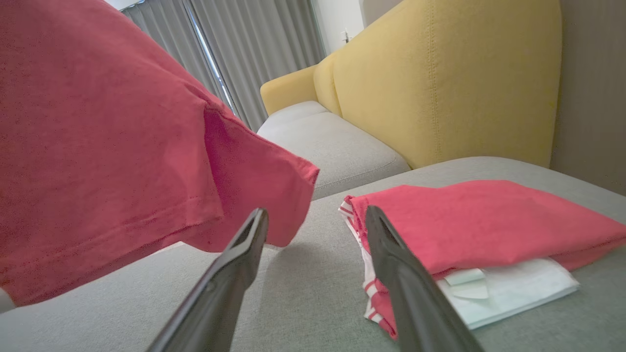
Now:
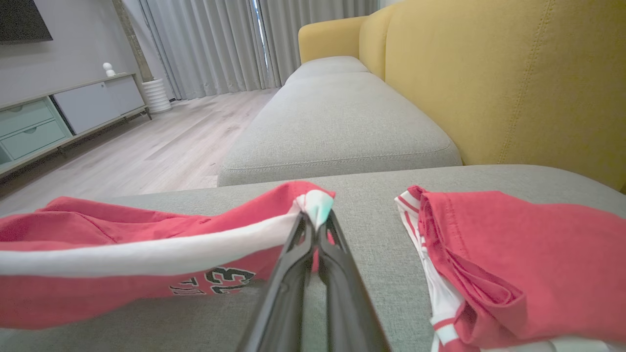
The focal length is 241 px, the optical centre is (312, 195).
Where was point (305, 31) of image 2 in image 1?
[266, 87]
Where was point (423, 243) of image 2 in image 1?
[359, 236]
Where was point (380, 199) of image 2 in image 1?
[333, 213]
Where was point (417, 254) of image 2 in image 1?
[358, 246]
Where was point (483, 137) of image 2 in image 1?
[419, 145]
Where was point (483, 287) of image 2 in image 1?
hidden
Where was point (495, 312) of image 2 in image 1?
hidden
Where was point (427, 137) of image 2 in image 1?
[376, 156]
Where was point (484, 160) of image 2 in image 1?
[426, 164]
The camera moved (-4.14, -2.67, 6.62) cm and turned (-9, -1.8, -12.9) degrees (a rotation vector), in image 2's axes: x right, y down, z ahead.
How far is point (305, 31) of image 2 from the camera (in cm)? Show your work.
Match in image 1: (266, 87)
Lens distortion: small
Corrected for the turn = (266, 87) rotated by (9, 1.8, 12.9) degrees = (302, 31)
Disparity in x = 302 - 305 = -3 px, too small to triangulate
Depth ≈ 234.4 cm
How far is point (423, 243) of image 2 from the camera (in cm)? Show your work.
Match in image 1: (359, 236)
Lens distortion: small
Corrected for the turn = (359, 236) rotated by (9, 1.8, 12.9) degrees = (360, 208)
Disparity in x = 360 - 423 = -63 px
Pixels from centre = 360 - 312 = 48 px
Depth = (focal length * move right - pixels from centre * move ahead) / disparity = (241 * (-4.14) - 48 * 6.62) / (-63) = (-997.74 - 317.76) / (-63) = -1315.5 / (-63) = 20.9 cm
